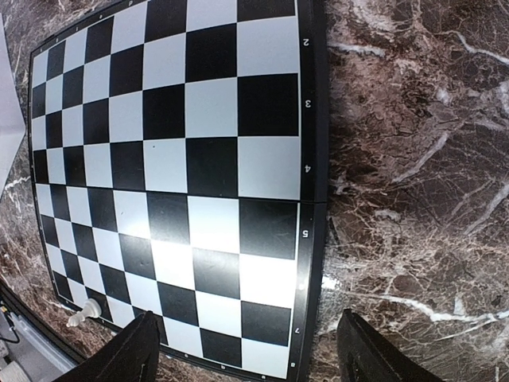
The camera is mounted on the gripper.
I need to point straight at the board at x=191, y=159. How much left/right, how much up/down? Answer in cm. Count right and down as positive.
-3.2, -3.9
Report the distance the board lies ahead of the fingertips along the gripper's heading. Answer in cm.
8.1
